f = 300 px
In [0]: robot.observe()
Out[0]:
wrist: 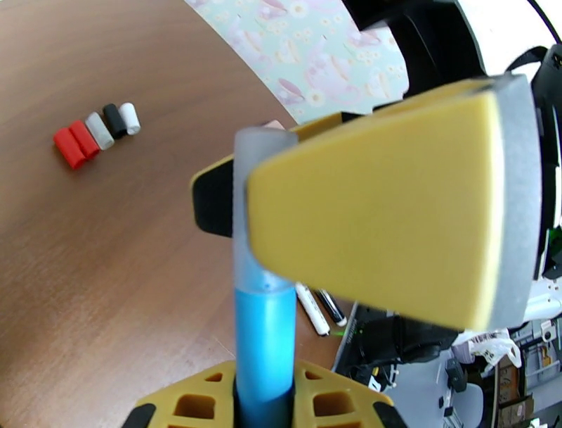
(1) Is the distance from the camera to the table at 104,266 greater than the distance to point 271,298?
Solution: yes
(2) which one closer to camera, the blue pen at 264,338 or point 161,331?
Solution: the blue pen at 264,338
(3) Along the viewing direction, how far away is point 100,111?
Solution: about 24.9 centimeters
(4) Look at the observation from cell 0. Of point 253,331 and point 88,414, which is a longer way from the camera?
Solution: point 88,414
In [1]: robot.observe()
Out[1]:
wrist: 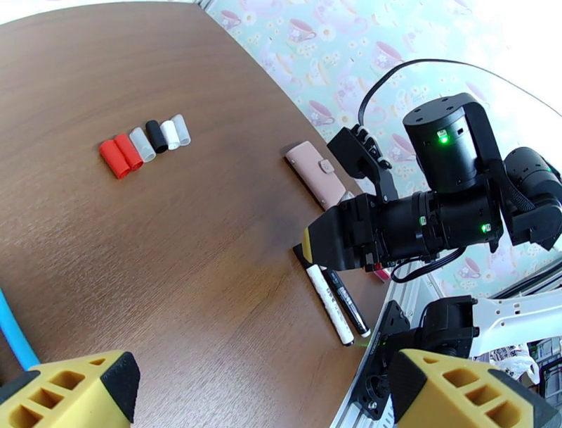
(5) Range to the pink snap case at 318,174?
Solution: about 43.8 centimeters
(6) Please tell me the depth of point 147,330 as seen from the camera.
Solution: about 21.2 centimeters
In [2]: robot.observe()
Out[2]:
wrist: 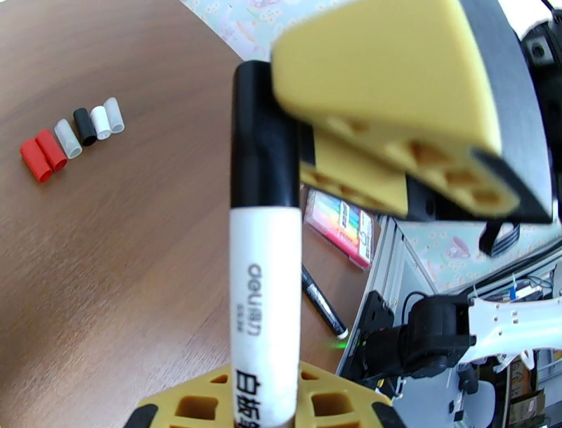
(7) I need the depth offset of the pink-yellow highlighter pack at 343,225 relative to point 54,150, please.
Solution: about 21.7 centimeters
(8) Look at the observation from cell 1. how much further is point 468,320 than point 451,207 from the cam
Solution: about 7.1 centimeters
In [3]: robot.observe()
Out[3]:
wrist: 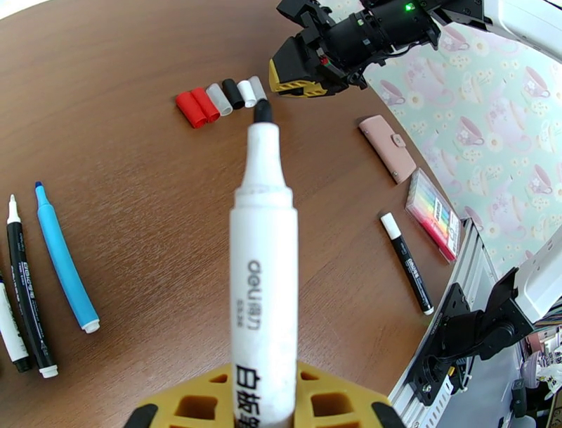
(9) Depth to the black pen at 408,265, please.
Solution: about 33.1 centimeters
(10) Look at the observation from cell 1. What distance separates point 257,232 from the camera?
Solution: about 33.3 centimeters
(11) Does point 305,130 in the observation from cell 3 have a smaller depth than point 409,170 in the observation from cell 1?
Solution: yes
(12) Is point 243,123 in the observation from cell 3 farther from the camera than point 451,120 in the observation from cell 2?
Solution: yes
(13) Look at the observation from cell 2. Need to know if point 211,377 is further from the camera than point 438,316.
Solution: no
